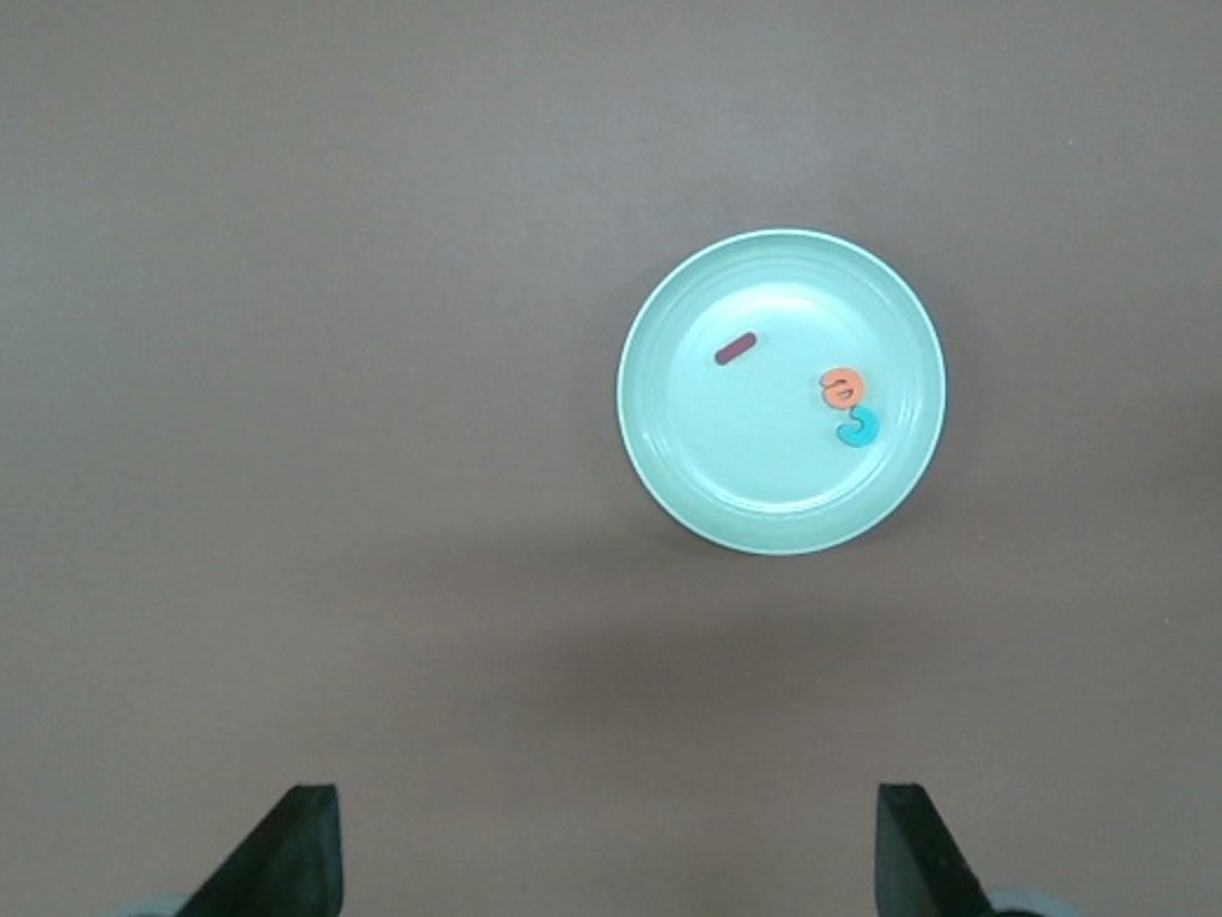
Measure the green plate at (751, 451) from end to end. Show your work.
Real span ~ 19.7 cm
Edge pixels: (618, 391), (944, 391)
Span in pixels = 944 - 618 = 326 px
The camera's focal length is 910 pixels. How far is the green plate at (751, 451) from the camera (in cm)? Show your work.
Distance = focal length * real span / span in pixels = 910 * 19.7 / 326 = 55.0 cm
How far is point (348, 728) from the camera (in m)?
0.616
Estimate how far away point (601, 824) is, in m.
0.620
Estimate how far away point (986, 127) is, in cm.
54.7
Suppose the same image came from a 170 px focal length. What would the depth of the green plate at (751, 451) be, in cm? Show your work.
Distance = focal length * real span / span in pixels = 170 * 19.7 / 326 = 10.3 cm
